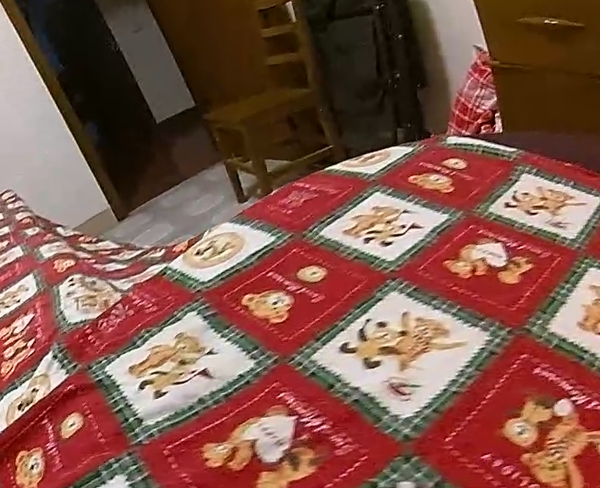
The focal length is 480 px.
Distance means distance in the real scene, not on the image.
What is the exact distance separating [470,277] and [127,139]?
158.04 inches

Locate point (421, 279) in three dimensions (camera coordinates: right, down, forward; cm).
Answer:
(7.9, 2.0, 30.8)

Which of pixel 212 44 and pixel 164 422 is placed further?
pixel 212 44

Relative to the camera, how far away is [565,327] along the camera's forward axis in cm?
23.9

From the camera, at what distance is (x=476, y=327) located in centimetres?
25.6

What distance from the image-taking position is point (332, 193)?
1.438 ft

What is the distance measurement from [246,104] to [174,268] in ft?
5.570

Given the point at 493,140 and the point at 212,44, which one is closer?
the point at 493,140

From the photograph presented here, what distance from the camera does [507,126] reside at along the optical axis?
0.933 metres

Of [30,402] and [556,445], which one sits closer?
[556,445]

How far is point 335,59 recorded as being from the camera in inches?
69.43

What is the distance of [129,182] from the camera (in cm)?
305.3

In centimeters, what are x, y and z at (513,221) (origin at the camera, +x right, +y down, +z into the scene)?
(16.1, -2.6, 34.1)

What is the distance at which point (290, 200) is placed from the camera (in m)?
0.444

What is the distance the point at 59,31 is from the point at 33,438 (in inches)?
159.02

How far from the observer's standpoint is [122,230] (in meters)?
2.368

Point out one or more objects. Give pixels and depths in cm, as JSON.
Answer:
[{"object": "wooden chair", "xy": [265, 129], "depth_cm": 185.6}, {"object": "black bag", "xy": [358, 36], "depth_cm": 162.0}, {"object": "bedspread", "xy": [421, 388], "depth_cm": 22.7}]

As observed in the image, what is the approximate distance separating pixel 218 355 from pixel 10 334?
11.44 inches
